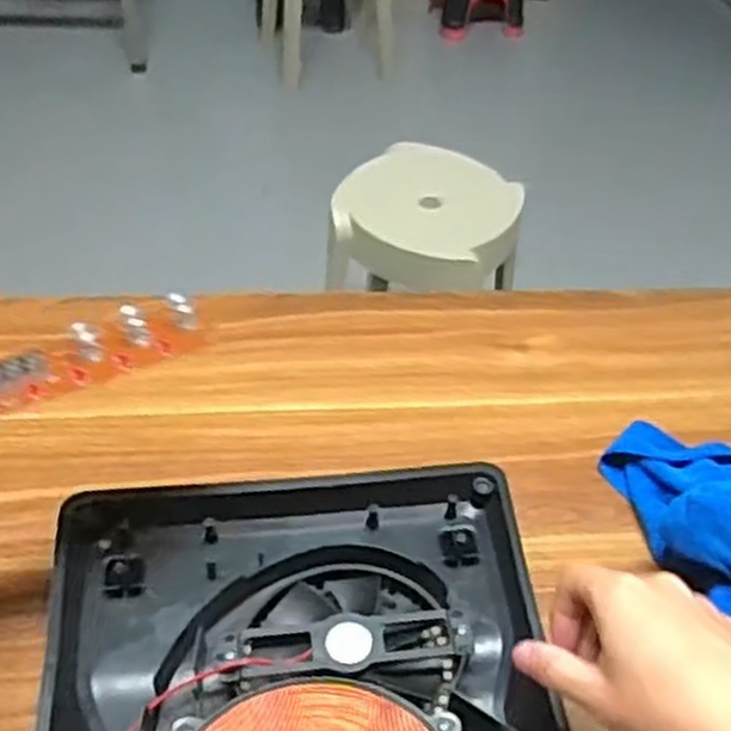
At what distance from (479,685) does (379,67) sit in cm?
244.1

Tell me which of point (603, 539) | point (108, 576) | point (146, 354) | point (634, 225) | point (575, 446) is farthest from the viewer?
point (634, 225)

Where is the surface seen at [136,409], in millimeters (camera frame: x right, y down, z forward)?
(-163, 32, 693)

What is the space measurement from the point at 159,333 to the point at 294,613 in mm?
185

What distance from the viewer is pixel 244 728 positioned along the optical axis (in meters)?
0.483

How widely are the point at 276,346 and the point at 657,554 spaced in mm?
330

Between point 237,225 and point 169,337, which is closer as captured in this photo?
point 169,337

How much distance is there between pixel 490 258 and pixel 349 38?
4.953ft

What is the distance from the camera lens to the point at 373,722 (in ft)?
1.582

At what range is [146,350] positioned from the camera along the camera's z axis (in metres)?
0.489

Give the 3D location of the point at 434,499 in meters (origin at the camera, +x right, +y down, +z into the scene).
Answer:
(0.044, 0.086, 0.601)

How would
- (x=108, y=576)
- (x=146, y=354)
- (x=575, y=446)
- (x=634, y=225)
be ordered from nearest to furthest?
(x=146, y=354), (x=108, y=576), (x=575, y=446), (x=634, y=225)

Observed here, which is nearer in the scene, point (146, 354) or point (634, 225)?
point (146, 354)

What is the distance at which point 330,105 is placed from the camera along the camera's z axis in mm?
2756

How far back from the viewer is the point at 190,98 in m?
2.679

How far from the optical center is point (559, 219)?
2.595m

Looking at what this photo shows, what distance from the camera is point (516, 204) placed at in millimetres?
1444

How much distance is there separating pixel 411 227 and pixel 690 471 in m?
0.829

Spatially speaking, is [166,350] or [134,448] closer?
[166,350]

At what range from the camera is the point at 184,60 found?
263.5 cm

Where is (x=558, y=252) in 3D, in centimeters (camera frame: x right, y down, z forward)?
(50.9, -29.5, 249.7)

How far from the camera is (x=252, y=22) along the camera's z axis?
2.628m

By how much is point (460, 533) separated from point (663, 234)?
2.129 m
